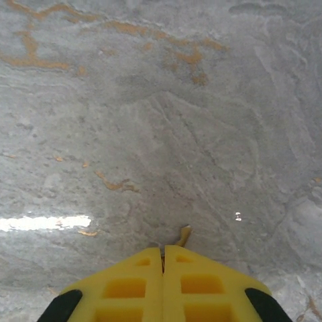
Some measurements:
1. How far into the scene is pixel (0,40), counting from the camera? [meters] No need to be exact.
0.08
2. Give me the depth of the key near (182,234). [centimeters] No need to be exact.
10
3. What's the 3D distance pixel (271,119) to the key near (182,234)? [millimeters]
51
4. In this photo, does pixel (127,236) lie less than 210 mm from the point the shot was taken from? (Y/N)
Y
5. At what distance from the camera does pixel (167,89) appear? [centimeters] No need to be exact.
8
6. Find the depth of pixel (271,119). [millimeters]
87
